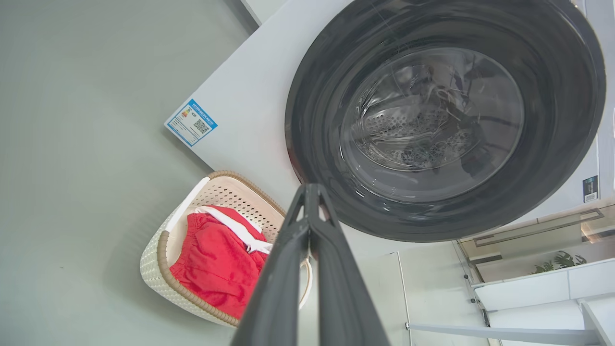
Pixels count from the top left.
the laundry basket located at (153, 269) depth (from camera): 36 cm
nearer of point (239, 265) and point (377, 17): point (377, 17)
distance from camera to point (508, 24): 28 cm
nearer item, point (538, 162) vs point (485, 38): point (485, 38)
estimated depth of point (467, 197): 47 cm
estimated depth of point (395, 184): 52 cm
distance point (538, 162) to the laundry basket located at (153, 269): 65 cm
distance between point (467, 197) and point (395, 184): 14 cm
